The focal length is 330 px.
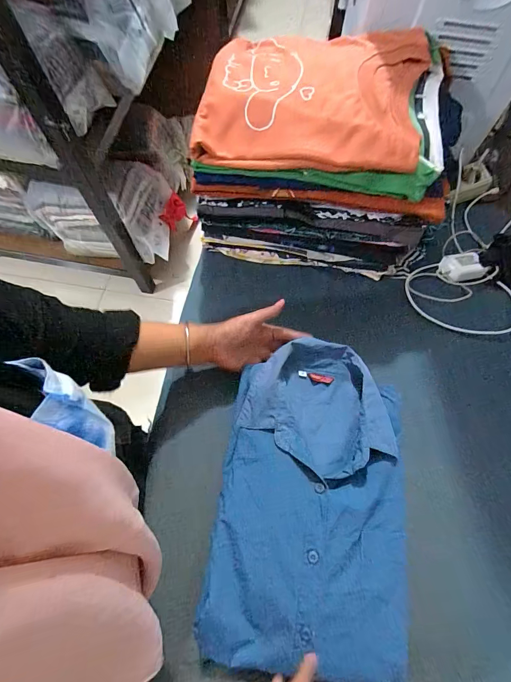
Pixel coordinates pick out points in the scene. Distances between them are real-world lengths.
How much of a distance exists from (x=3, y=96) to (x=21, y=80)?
5.1cm

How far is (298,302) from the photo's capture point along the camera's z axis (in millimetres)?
604

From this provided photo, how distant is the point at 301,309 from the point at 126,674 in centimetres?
50.2

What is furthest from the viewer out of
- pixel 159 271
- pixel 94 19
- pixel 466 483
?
pixel 159 271

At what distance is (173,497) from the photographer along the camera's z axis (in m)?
0.460

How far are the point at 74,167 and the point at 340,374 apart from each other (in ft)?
2.828

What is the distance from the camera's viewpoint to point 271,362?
1.515ft

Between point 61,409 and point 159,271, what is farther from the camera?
point 159,271

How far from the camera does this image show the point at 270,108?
0.408 m

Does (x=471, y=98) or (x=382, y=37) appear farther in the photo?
(x=471, y=98)

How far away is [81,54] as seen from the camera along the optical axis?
0.812 metres

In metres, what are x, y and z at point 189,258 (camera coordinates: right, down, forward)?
(-0.290, -0.369, 1.483)

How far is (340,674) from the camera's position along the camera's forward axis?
1.159 ft

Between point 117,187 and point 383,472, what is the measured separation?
1134 mm

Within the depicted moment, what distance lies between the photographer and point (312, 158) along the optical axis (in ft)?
1.339

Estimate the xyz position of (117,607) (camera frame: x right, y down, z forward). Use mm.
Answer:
(-94, 183, 233)

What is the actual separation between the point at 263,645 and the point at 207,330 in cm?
36.1

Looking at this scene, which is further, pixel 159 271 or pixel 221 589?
pixel 159 271

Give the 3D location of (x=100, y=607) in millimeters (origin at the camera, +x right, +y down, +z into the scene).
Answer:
(-99, 171, 218)

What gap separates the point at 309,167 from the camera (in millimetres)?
414

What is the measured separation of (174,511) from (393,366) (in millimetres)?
402

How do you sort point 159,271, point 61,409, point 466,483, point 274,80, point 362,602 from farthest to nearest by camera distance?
point 159,271
point 466,483
point 274,80
point 362,602
point 61,409

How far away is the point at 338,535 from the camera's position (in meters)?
0.388
